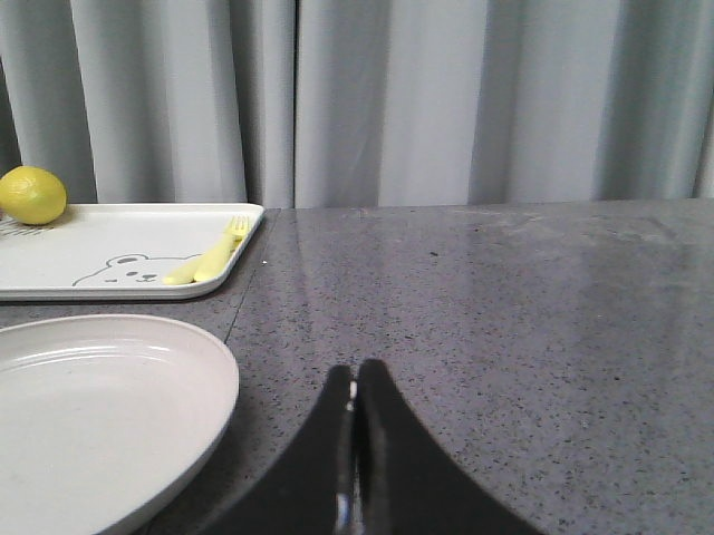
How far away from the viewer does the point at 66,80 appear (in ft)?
2.309

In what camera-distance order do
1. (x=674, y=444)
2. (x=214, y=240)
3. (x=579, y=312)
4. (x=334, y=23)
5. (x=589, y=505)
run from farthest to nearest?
(x=334, y=23) → (x=214, y=240) → (x=579, y=312) → (x=674, y=444) → (x=589, y=505)

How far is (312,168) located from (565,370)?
451 millimetres

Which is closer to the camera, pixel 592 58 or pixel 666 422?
pixel 666 422

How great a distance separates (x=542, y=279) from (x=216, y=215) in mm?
390

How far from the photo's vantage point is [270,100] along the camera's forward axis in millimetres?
672

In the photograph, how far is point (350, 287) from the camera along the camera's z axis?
462 mm

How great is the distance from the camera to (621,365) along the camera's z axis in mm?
336

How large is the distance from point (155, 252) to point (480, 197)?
424mm

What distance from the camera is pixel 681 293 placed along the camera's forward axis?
439 mm

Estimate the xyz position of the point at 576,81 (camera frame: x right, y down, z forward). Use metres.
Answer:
(0.276, -0.214, 0.687)

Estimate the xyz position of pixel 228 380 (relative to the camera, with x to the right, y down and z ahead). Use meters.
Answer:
(-0.064, 0.065, 0.283)

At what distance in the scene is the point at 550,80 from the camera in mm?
689

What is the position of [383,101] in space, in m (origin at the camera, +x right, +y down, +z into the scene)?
(0.037, -0.193, 0.696)

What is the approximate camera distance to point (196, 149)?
701 millimetres

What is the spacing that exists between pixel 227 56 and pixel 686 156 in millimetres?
599

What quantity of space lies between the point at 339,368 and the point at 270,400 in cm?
21.1

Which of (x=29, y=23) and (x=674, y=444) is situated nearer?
(x=674, y=444)

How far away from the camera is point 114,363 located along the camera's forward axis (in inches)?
13.09

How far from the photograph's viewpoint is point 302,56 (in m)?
0.651

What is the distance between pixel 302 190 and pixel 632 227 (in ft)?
1.290

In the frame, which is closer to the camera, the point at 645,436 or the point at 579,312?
the point at 645,436

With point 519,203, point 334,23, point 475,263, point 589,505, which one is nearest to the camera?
point 589,505
